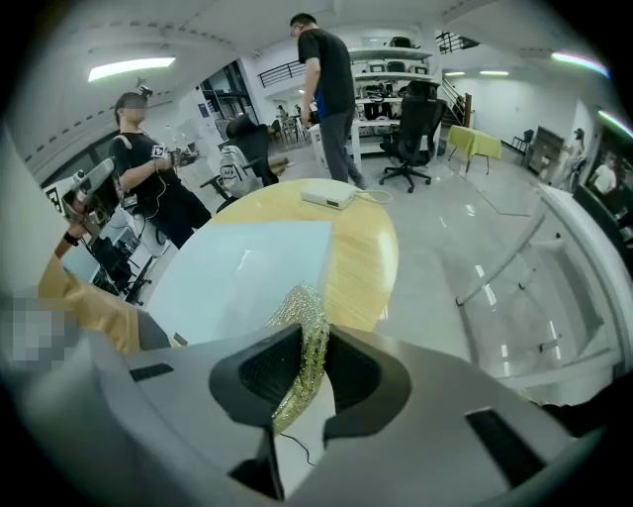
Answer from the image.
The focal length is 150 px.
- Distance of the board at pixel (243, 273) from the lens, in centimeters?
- 20.0 cm
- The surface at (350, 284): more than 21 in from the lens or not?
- No
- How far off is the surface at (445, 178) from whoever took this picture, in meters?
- 1.624 m
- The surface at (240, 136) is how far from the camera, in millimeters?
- 1194 mm
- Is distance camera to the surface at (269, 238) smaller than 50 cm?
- Yes
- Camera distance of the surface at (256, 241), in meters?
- 0.238 m
